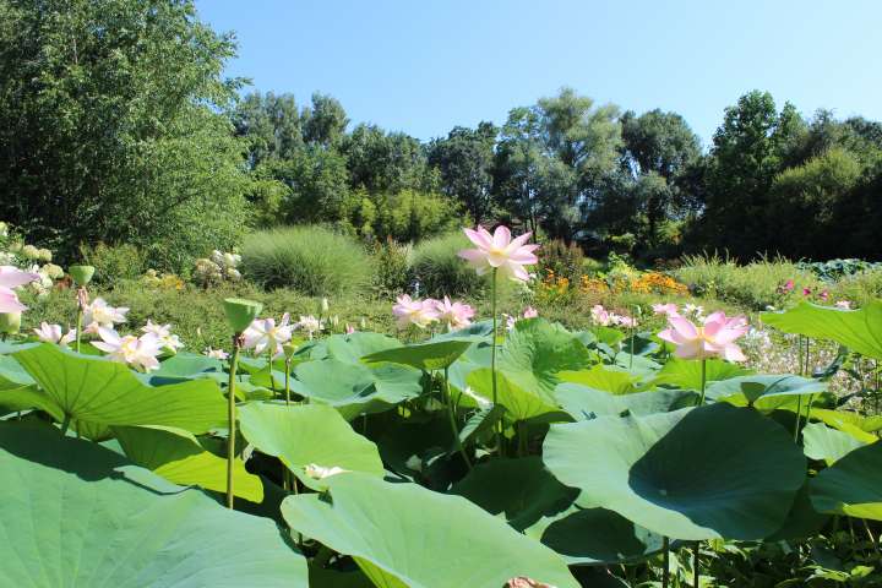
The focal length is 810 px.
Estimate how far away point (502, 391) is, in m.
1.960
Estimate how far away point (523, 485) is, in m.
1.768
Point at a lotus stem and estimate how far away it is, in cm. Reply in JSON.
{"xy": [232, 418], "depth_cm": 134.3}
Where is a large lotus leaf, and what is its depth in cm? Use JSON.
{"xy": [682, 471], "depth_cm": 168.2}
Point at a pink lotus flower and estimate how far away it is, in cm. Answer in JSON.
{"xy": [706, 337], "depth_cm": 190.9}
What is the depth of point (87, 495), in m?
1.253
